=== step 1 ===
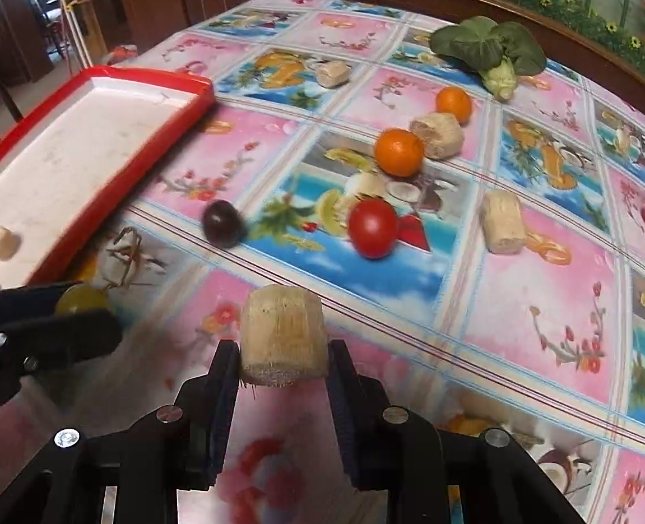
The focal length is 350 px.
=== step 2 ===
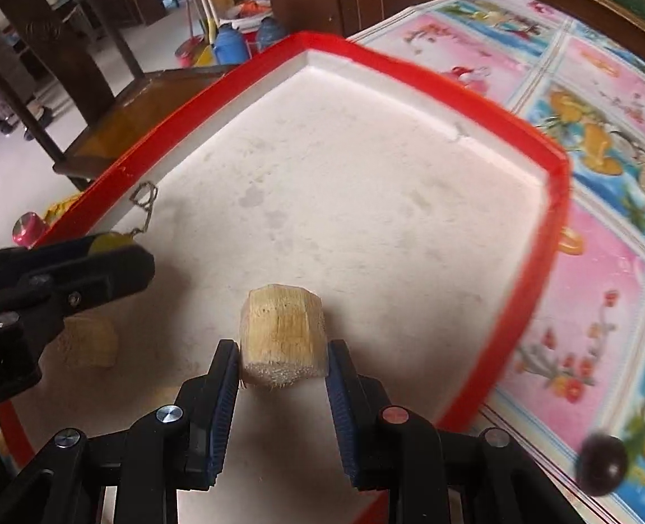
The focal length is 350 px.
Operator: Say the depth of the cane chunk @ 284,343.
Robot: I'd estimate 0.107 m.
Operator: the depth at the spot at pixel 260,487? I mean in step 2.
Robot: About 0.111 m.
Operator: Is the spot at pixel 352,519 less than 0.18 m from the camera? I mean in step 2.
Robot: Yes
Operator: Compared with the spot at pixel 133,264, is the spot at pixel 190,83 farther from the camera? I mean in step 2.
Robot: Yes
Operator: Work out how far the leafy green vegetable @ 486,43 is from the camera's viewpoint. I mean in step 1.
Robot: Depth: 0.291 m.
